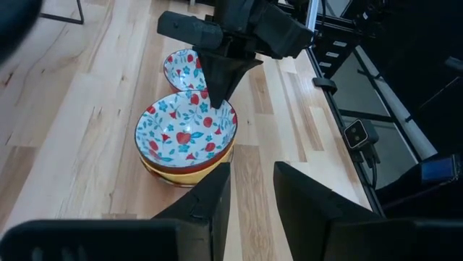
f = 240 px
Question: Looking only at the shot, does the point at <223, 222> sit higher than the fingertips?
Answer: No

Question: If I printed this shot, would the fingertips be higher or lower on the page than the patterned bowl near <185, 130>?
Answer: Lower

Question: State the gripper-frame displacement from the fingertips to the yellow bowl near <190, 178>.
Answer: 5.5 cm left, then 7.3 cm down, then 11.8 cm forward

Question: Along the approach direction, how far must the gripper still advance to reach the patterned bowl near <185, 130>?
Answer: 20.5 cm

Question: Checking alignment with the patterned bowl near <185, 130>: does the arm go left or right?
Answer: Left

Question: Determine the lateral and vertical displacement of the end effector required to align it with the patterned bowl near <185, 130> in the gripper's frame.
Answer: 7.6 cm left, then 5.1 cm down

